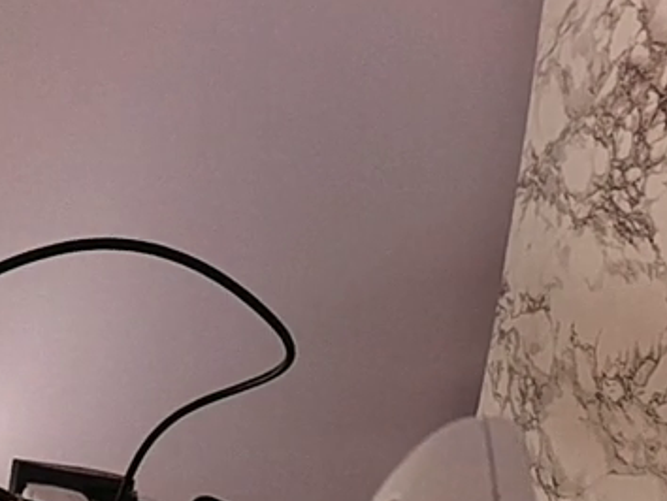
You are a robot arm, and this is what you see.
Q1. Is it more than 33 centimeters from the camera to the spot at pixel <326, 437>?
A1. yes

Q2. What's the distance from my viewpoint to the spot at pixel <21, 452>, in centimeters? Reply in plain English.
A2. The distance between the lens and the spot at pixel <21, 452> is 81.7 centimeters.

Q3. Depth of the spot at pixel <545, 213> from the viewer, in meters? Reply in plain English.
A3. Relative to the camera, the spot at pixel <545, 213> sits at a depth of 0.598 meters.

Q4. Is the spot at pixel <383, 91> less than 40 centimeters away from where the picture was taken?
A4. no

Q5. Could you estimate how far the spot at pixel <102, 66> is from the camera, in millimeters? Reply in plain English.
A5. In this image, the depth of the spot at pixel <102, 66> is roughly 789 millimeters.

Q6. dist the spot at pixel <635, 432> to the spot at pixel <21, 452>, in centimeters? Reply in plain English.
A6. The spot at pixel <21, 452> lies at a distance from the spot at pixel <635, 432> of about 79.9 centimeters.

